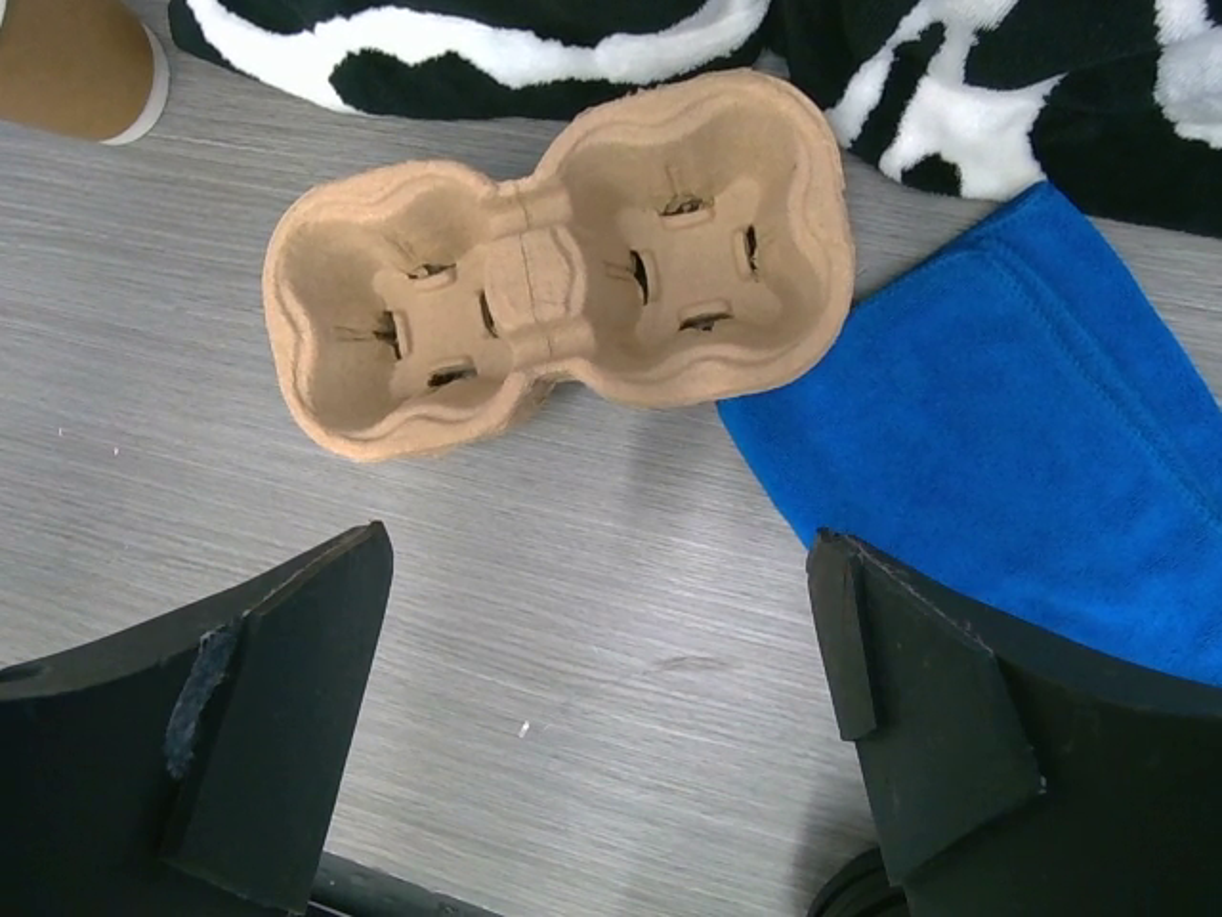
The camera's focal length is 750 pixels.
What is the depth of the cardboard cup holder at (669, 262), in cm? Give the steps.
Real size ≈ 21.3 cm
Edges: (268, 326), (845, 210)
Apparent size = √((845 - 268)² + (326 - 210)²) = 589 px
Depth = focal length × real size / apparent size = 750 × 21.3 / 589 = 27.1 cm
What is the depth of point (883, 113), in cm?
26.9
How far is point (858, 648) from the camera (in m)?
0.126
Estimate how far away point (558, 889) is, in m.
0.353
